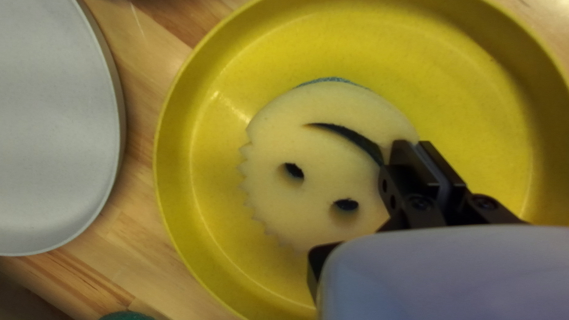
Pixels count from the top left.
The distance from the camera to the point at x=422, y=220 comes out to 4.0 inches.
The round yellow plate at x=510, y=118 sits 7.1 inches from the camera.
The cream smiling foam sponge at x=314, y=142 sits 6.2 inches from the camera.
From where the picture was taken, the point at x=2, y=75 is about 8.8 inches away.
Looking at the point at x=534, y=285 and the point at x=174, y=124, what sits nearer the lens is the point at x=534, y=285.
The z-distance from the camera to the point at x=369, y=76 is 7.3 inches.
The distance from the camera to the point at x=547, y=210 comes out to 7.2 inches.
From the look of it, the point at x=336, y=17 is 7.0 inches from the camera.
